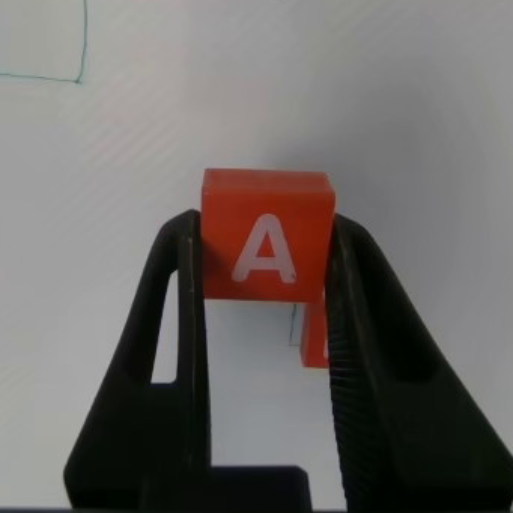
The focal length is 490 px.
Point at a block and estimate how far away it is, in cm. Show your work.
Pixel: (265, 206)
Edge pixels: (202, 233), (328, 238)
Apparent size = sqrt((328 - 202)**2 + (238 - 233)**2) = 126 px
True size ~ 2.9 cm
Distance = focal length * true size / apparent size = 490 * 2.9 / 126 = 11.3 cm
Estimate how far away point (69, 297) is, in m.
0.225
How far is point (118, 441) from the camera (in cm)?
7.0
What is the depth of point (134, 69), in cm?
18.7
